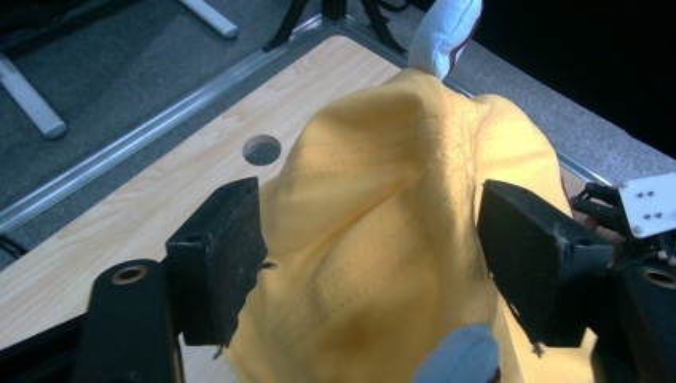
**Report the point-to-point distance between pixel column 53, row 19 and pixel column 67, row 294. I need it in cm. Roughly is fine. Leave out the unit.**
164

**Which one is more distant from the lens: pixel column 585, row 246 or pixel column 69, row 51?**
pixel column 69, row 51

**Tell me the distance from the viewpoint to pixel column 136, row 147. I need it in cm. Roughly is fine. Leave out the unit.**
117

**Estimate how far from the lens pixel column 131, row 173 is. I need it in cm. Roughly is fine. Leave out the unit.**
113

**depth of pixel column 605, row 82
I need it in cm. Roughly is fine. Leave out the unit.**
111

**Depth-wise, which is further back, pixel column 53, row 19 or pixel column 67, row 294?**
pixel column 53, row 19

